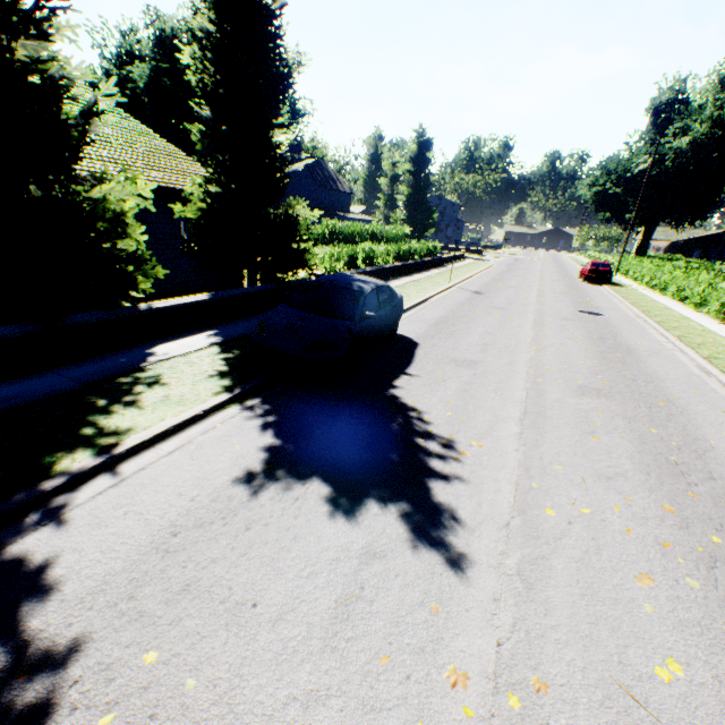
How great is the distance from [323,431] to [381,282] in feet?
15.6

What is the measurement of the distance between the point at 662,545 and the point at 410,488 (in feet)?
8.78

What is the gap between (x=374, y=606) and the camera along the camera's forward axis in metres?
2.96

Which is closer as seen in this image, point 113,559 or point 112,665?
point 112,665

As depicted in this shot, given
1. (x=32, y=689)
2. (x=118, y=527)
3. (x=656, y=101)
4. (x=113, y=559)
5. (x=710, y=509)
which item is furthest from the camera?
(x=656, y=101)

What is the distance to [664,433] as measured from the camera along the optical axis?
6.20 meters

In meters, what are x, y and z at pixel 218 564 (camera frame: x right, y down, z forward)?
(-1.28, 1.79, 3.20)

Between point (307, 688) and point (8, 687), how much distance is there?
188cm

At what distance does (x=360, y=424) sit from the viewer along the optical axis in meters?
5.64

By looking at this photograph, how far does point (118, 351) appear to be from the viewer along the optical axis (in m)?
7.30

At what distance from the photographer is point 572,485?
15.3ft

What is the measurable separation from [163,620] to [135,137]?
48.3ft

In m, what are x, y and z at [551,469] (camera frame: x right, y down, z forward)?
(2.57, 1.46, 4.94)

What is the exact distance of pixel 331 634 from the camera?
2.73 m

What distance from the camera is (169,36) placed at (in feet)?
148

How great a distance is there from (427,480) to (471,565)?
1.20m

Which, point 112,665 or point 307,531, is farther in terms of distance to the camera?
point 307,531

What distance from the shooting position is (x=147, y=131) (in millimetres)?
12906

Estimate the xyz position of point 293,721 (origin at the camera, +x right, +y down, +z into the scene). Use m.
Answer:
(-0.43, 2.22, 2.25)

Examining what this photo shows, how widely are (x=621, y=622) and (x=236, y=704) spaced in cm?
304

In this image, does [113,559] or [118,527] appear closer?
[113,559]

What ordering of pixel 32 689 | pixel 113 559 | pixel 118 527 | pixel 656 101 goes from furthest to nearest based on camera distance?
pixel 656 101 > pixel 118 527 > pixel 113 559 > pixel 32 689

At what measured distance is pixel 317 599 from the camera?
9.77ft
